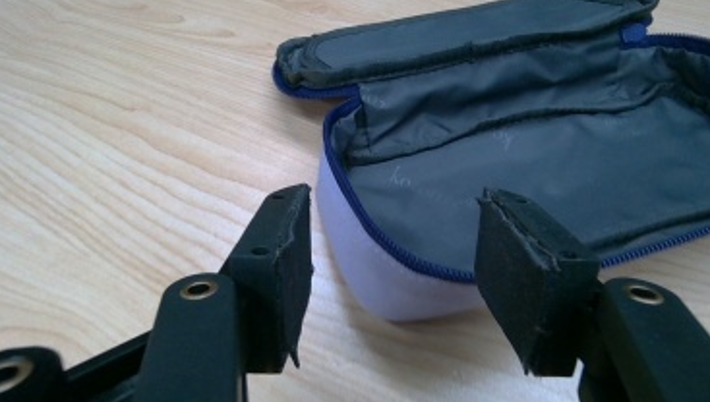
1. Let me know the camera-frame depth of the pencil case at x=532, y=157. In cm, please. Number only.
21.7
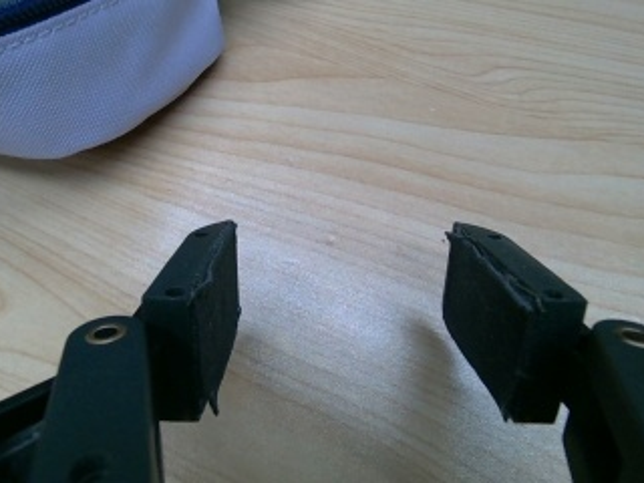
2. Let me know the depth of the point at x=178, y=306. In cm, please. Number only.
6.5
